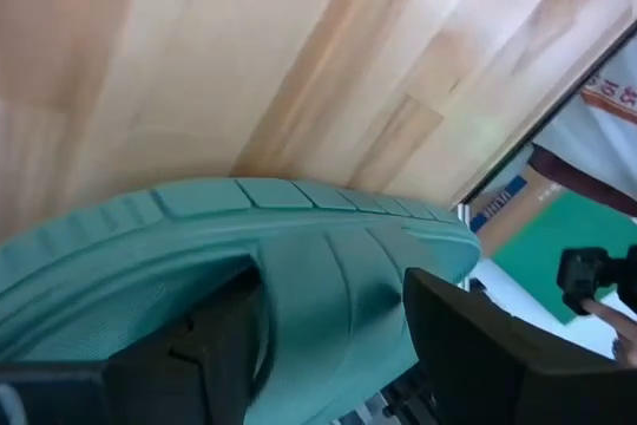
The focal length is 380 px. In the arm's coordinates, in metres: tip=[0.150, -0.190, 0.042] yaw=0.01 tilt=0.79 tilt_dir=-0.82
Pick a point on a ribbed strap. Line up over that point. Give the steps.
Ribbed strap: at (320, 295)
Going straight down, the gripper lands at: (335, 282)
Offset right in the image ≈ -0.008 m
Offset up in the image ≈ 0.005 m, ignoring height (the point only appears below the landing spot because of the viewpoint)
Image right, in the arm's axes = (cos(yaw), sin(yaw)) = (cos(0.01), sin(0.01)) = (1.000, 0.010)
Image up, in the arm's axes = (-sin(yaw), cos(yaw)) = (-0.010, 1.000)
Move = offset right × image right + offset up × image up = -0.008 × (1.000, 0.010) + 0.005 × (-0.010, 1.000) = (-0.008, 0.005) m
Target = tip + move = (0.150, -0.190) + (-0.008, 0.005) = (0.142, -0.185) m
Length of the move = √((-0.008)² + 0.005²) = 0.009 m
Lined up to begin with (within 0.02 m)? 0.009 < 0.02, so yes
